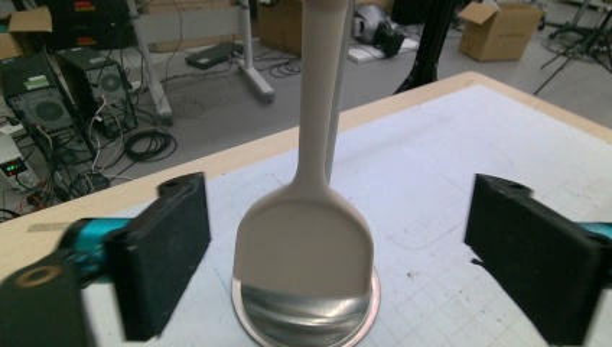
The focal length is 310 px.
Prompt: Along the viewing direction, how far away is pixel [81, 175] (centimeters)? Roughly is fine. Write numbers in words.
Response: one hundred twenty-eight centimetres

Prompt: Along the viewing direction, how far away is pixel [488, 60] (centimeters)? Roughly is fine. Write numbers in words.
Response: two hundred fifty-five centimetres

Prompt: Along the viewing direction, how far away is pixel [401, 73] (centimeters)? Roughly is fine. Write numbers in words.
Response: two hundred twenty-seven centimetres

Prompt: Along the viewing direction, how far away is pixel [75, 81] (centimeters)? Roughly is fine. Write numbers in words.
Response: one hundred thirty-seven centimetres

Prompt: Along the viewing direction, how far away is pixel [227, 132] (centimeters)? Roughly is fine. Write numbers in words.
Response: one hundred sixty-two centimetres

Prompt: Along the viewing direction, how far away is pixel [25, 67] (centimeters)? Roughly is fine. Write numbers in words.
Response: one hundred twenty-five centimetres

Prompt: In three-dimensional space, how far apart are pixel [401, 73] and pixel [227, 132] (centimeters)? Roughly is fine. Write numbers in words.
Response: one hundred thirty-eight centimetres

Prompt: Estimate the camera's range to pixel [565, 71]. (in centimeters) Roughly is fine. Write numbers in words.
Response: two hundred forty-five centimetres

